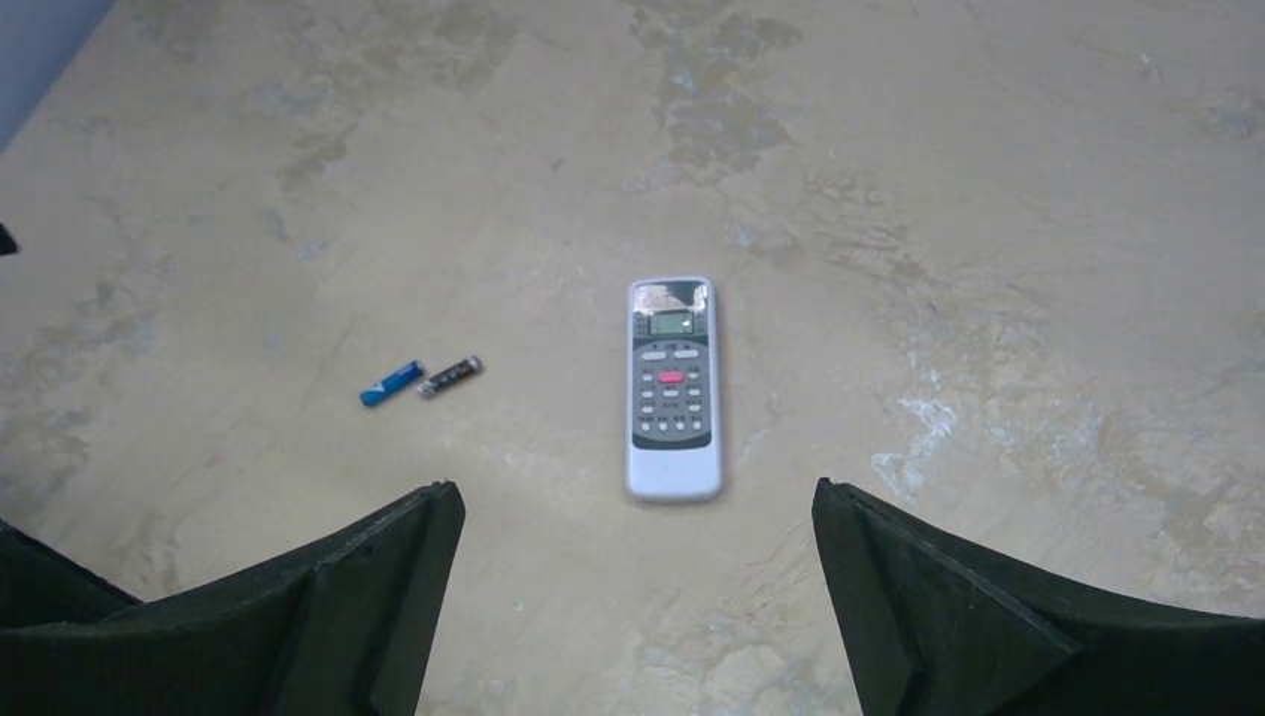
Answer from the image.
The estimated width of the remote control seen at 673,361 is 52 mm.
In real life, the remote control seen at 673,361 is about 133 mm long.
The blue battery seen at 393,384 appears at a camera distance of 411 mm.
